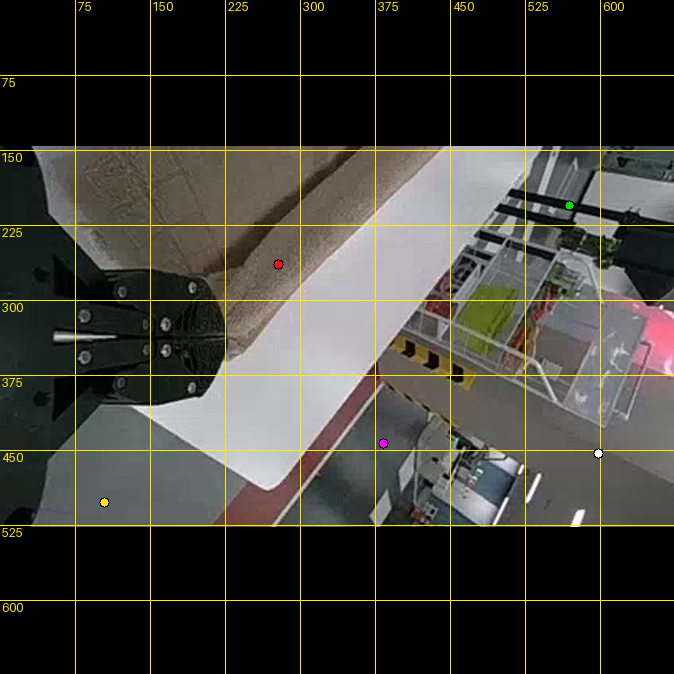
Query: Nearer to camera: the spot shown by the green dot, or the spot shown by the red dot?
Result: the spot shown by the red dot
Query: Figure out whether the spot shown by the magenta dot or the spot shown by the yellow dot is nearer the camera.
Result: the spot shown by the yellow dot
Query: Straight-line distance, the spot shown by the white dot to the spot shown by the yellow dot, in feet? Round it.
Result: 8 ft
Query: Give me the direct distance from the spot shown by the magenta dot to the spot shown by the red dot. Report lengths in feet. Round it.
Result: 15 ft
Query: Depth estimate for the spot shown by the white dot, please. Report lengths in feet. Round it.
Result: 6 ft
